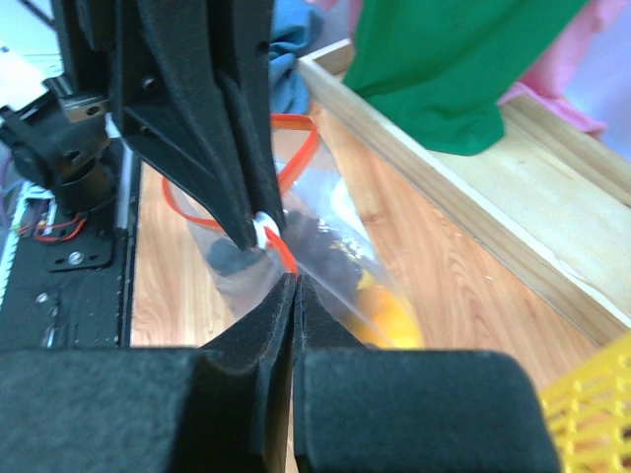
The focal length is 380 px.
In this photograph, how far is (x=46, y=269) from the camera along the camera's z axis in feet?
1.36

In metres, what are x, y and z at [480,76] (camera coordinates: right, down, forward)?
(0.225, -0.212, 0.510)

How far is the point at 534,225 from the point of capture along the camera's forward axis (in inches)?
19.69

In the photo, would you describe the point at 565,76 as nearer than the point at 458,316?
No

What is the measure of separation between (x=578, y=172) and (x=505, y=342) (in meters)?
0.31

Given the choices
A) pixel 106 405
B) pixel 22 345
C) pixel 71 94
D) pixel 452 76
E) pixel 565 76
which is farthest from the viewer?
pixel 565 76

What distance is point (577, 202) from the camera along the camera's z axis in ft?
1.73

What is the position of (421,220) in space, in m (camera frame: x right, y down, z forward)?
(0.141, -0.018, 0.496)

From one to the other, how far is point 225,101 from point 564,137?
0.58m

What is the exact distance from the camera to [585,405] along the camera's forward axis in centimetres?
27.2

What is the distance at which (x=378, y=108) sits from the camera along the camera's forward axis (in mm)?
570

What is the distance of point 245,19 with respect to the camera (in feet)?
0.42

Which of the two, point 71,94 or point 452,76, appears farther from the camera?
point 452,76

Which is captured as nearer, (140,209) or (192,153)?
(192,153)

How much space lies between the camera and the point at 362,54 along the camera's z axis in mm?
477

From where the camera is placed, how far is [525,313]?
43.5 cm

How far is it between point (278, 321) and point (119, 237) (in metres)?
0.41

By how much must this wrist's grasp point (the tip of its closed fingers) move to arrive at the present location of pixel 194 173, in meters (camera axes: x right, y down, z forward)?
(-0.046, -0.046, 0.022)

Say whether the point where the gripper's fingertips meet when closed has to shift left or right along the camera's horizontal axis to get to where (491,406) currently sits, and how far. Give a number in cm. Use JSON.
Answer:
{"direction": "right", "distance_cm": 2.1}

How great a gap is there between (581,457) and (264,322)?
261 millimetres

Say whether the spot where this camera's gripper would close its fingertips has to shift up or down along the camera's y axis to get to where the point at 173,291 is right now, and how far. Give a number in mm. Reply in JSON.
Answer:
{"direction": "down", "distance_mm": 43}

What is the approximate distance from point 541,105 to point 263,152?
22.06 inches

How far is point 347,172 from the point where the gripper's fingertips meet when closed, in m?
0.40

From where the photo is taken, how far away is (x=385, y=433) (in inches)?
1.16

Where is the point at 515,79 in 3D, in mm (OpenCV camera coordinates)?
(272, -208, 509)

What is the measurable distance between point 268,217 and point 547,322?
1.318ft

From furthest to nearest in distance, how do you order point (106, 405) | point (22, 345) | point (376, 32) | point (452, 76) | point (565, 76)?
point (565, 76) → point (452, 76) → point (376, 32) → point (22, 345) → point (106, 405)
